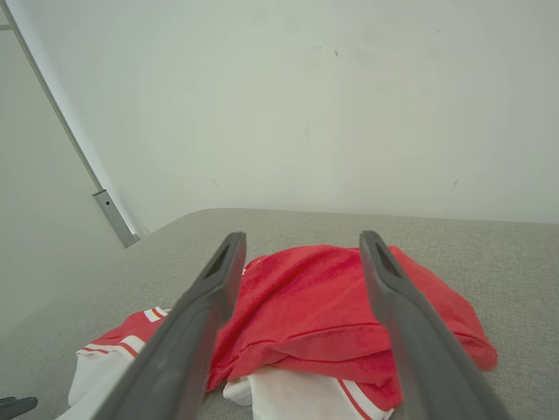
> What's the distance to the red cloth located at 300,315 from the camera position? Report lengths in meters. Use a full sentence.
The red cloth located at 300,315 lies at roughly 0.20 m from the camera.
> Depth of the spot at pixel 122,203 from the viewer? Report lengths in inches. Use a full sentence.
The distance from the camera to the spot at pixel 122,203 is 42 in.
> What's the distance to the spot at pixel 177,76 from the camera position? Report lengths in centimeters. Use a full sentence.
The camera sees the spot at pixel 177,76 at a depth of 68 cm.
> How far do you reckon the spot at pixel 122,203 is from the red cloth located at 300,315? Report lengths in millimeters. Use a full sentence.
Measured in 3D, the distance from the spot at pixel 122,203 to the red cloth located at 300,315 is 1041 mm.
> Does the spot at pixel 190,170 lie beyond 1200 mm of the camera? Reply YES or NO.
NO
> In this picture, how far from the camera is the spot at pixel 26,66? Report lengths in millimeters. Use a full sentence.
The range from the camera to the spot at pixel 26,66 is 892 mm.
